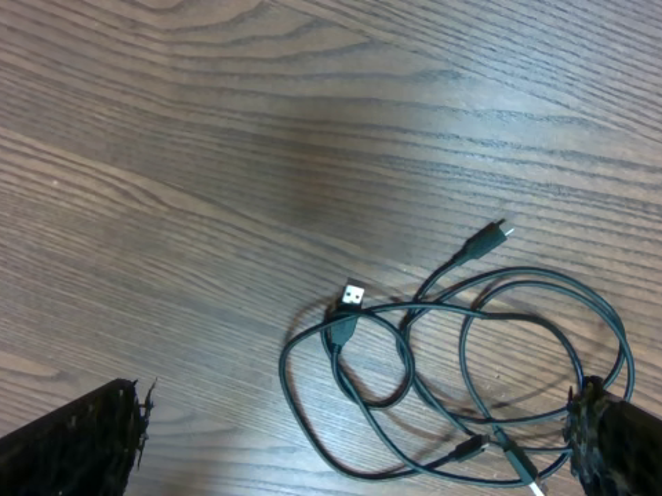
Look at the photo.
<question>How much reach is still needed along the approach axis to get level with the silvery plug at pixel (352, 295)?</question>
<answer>17.9 centimeters.</answer>
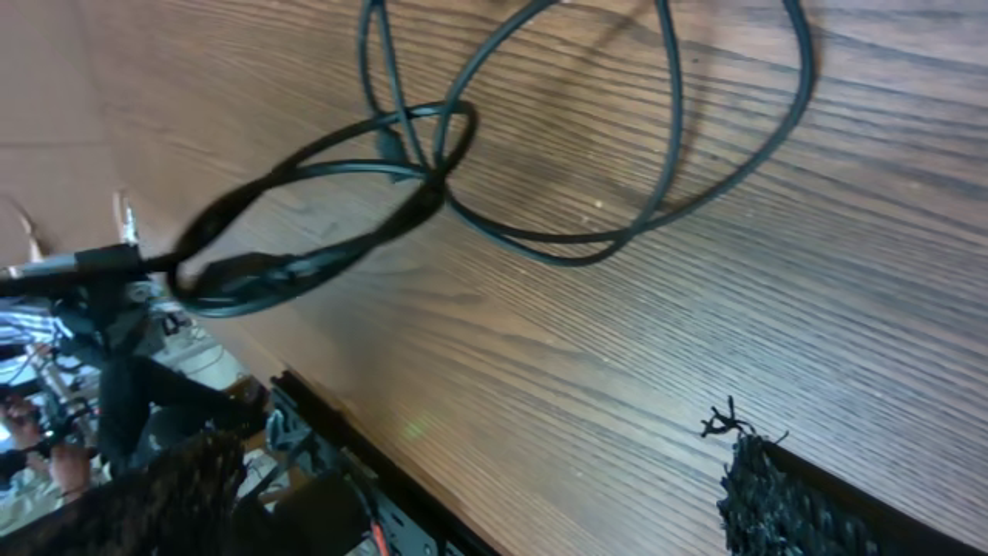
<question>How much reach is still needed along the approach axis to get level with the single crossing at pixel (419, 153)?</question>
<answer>22.5 centimeters.</answer>
